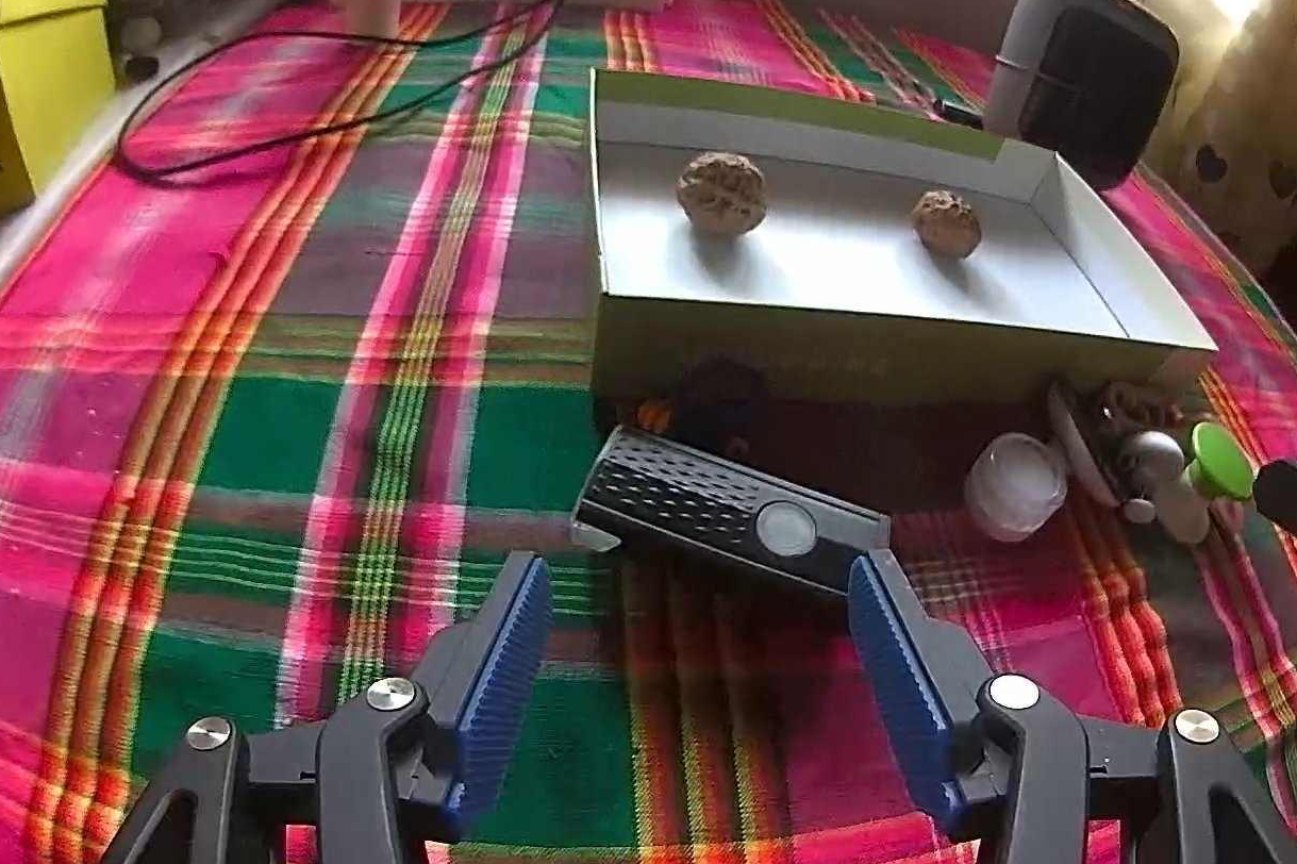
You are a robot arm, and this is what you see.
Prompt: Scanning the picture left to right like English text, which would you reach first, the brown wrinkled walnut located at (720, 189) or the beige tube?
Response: The beige tube.

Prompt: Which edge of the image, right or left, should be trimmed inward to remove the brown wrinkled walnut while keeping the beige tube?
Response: Right.

